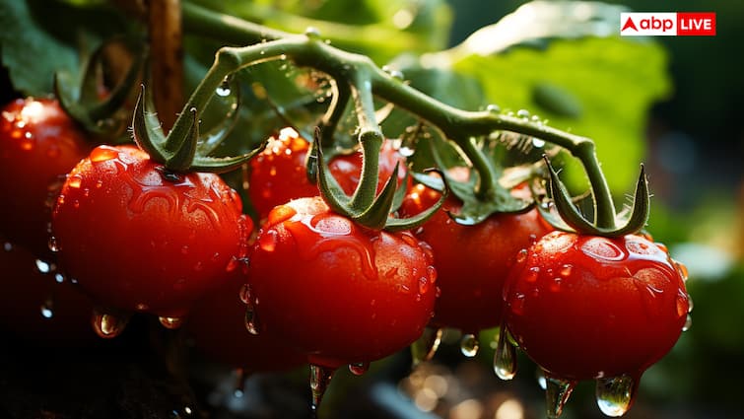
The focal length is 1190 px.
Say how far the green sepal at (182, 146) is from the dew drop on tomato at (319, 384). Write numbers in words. Two inches
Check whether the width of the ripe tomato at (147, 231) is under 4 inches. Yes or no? Yes
